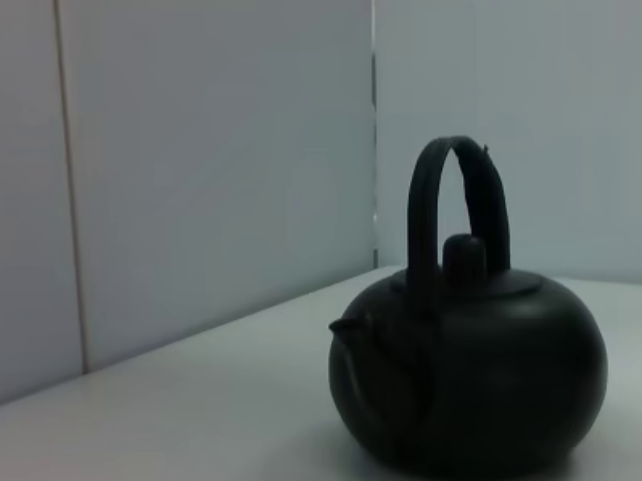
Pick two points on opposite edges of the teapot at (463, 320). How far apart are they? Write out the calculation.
Physical span ~ 11.3 cm
Opposite edges: (335, 402), (536, 275)
Apparent span = sqrt((536 - 335)**2 + (402 - 275)**2) = 238 px
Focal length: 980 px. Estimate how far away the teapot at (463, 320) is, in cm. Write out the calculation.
Depth = focal length * physical span / apparent span = 980 * 11.3 / 238 = 46.5 cm
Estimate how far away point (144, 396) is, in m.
0.596
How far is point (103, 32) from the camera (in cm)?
62.7
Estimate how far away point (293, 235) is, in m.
0.843
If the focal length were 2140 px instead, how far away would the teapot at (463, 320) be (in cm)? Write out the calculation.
Depth = focal length * physical span / apparent span = 2140 * 11.3 / 238 = 101.6 cm
